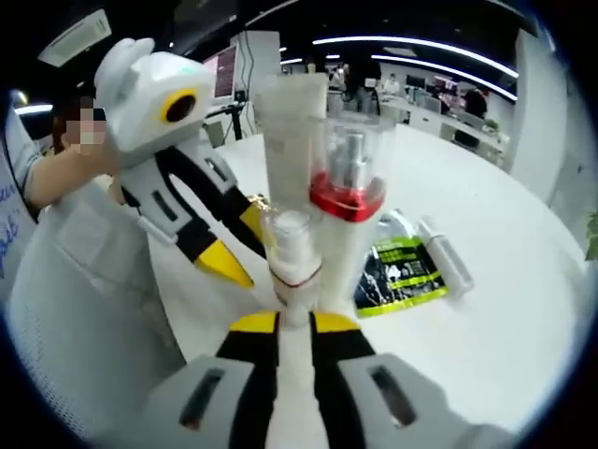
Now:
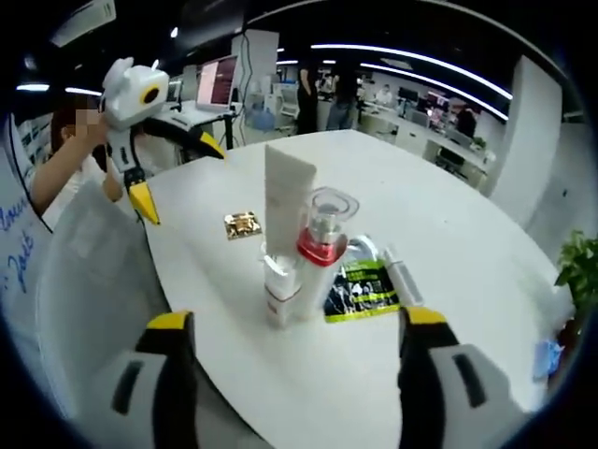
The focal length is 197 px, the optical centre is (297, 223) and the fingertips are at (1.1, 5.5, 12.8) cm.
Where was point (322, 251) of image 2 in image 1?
[349, 196]
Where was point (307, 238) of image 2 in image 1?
[325, 182]
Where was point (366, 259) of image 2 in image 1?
[400, 237]
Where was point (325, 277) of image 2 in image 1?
[357, 244]
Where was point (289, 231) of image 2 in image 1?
[297, 179]
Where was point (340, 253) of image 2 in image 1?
[377, 204]
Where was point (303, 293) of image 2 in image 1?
[324, 274]
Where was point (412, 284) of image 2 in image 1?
[458, 261]
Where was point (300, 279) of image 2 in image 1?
[318, 248]
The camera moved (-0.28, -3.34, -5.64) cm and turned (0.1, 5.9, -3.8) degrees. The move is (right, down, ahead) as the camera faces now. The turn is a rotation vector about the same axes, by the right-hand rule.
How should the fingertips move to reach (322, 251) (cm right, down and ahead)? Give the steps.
Match in image 1: (349, 196)
Lens distortion: small
Corrected for the turn = (349, 196) rotated by (-0.1, -5.9, 3.8) degrees = (329, 200)
Disparity in y = 200 - 251 = -51 px
Pixels from centre = 200 - 223 = -23 px
Depth = (focal length · move down - pixels from centre · move ahead) / disparity = (197 · (-3.34) - (-23) · (-5.64)) / (-51) = (-657.98 - 129.72) / (-51) = -787.7 / (-51) = 15.4 cm
Right of the camera = (x - centre x) · depth / focal length = (322 - 297) · 15.4 / 197 = 2.0 cm
Down from the camera = (y - centre y) · depth / focal length = (251 - 223) · 15.4 / 197 = 2.2 cm
From the fingertips = (right, down, depth) - fingertips = (2.0, 2.2, 15.4) - (1.1, 5.5, 12.8) = (0.9, -3.3, 2.6) cm
Between the fingers? no
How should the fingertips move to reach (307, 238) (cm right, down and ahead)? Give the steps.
Match in image 1: (325, 182)
Lens distortion: small
Corrected for the turn = (325, 182) rotated by (-0.1, -5.9, 3.8) degrees = (307, 184)
Disparity in y = 184 - 238 = -54 px
Pixels from centre = 184 - 223 = -39 px
Depth = (focal length · move down - pixels from centre · move ahead) / disparity = (197 · (-3.34) - (-39) · (-5.64)) / (-54) = (-657.98 - 219.96) / (-54) = -877.94 / (-54) = 16.3 cm
Right of the camera = (x - centre x) · depth / focal length = (307 - 297) · 16.3 / 197 = 0.8 cm
Down from the camera = (y - centre y) · depth / focal length = (238 - 223) · 16.3 / 197 = 1.2 cm
From the fingertips = (right, down, depth) - fingertips = (0.8, 1.2, 16.3) - (1.1, 5.5, 12.8) = (-0.3, -4.3, 3.5) cm
Between the fingers? no
